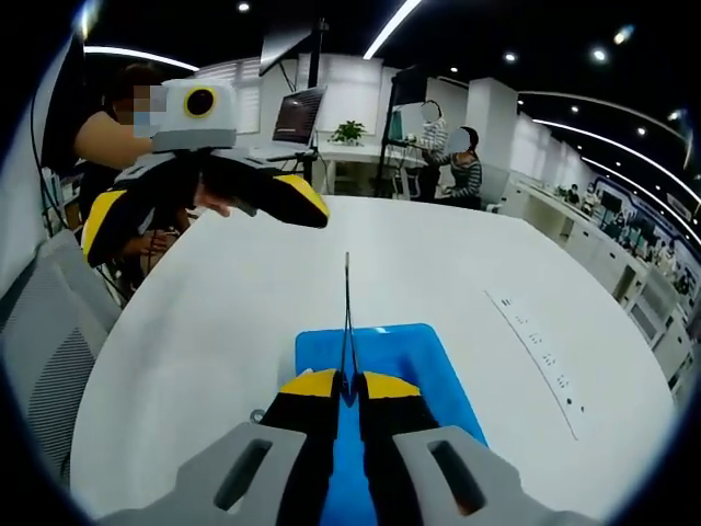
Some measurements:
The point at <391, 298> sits 30.9 cm from the camera.
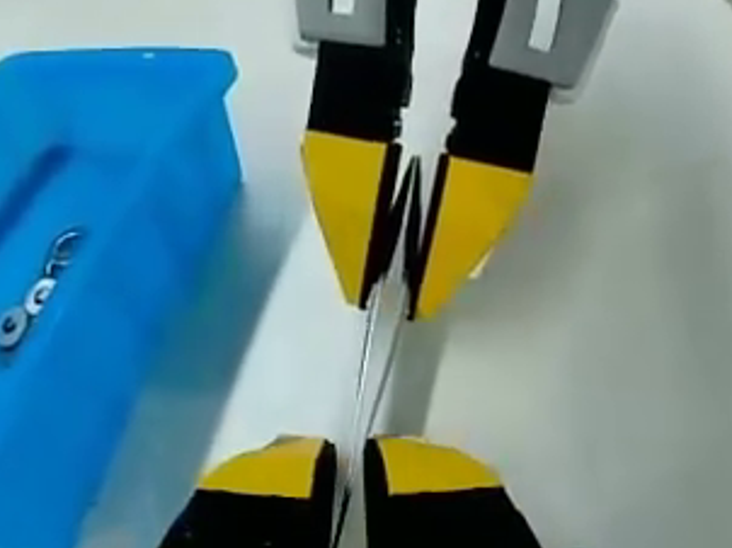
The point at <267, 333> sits 15.2 cm from the camera.
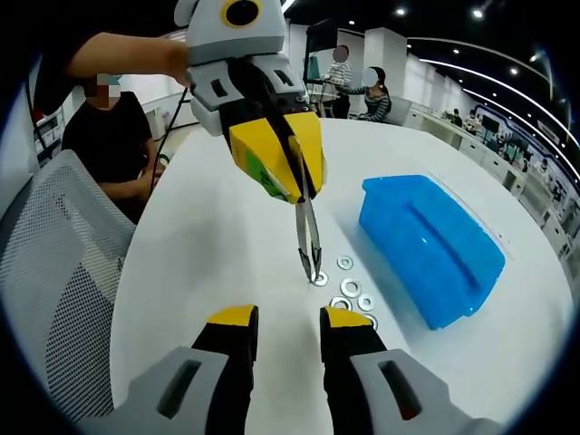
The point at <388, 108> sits 148.2 cm from the camera.
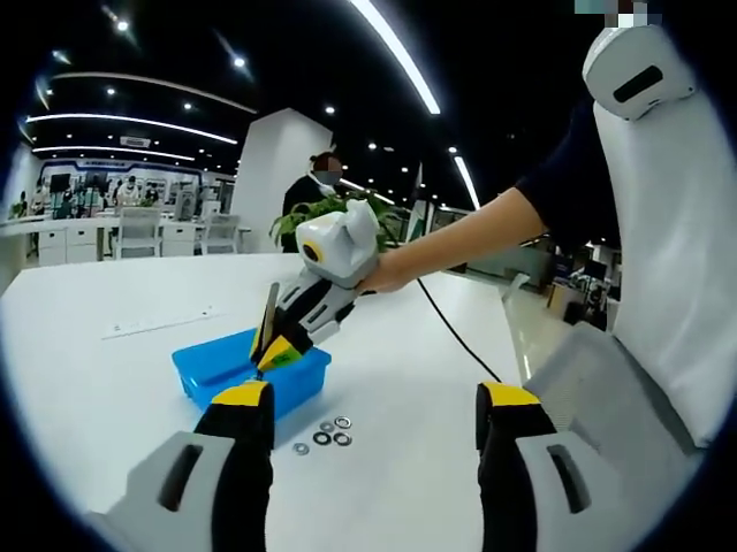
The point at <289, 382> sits 22.2 cm from the camera.
